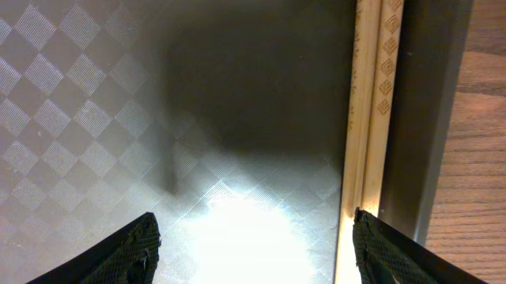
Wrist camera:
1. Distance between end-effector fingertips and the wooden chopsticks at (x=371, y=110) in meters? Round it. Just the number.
0.07
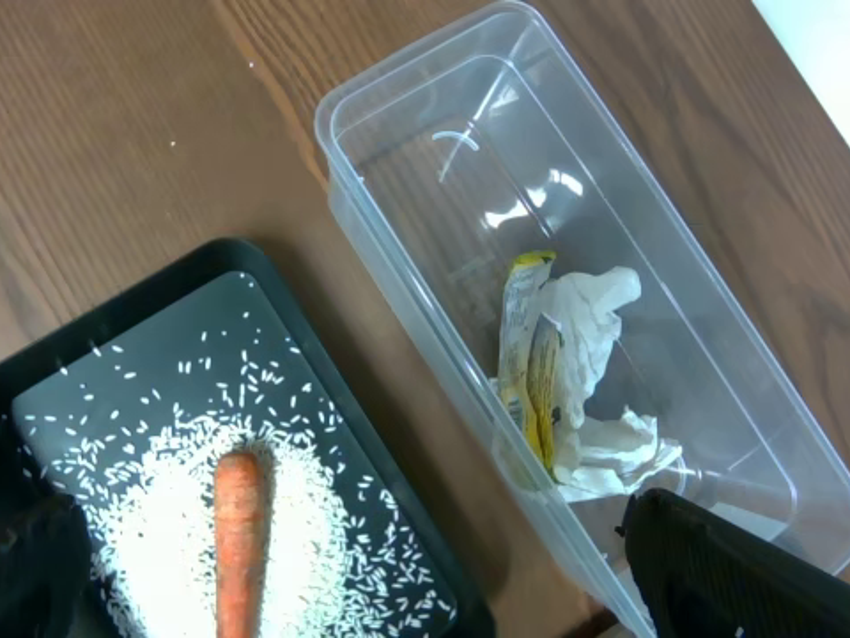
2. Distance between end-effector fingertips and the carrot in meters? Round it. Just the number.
0.24
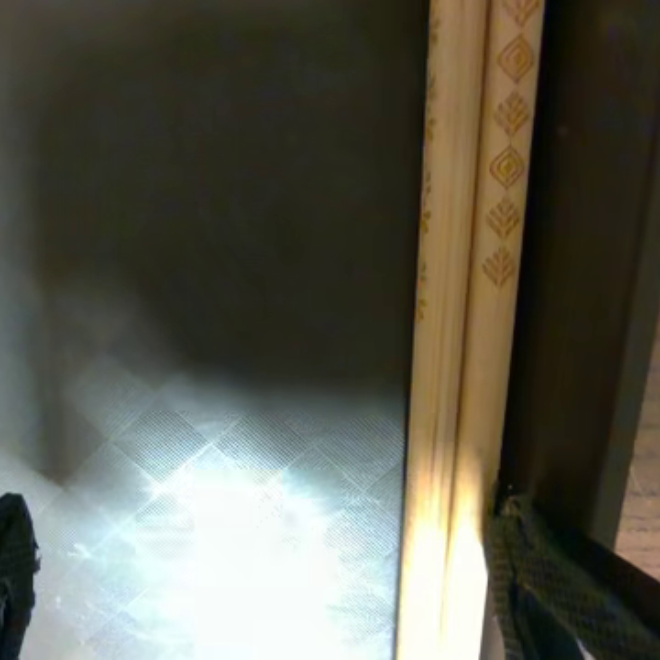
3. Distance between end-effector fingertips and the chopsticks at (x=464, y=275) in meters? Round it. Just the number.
0.05
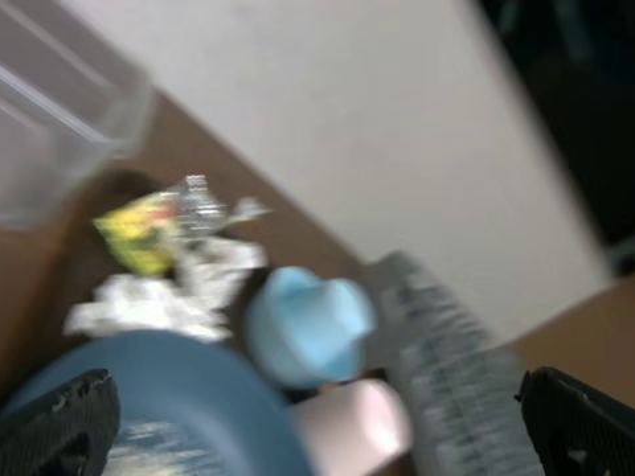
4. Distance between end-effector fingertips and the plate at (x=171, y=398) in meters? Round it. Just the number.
0.21
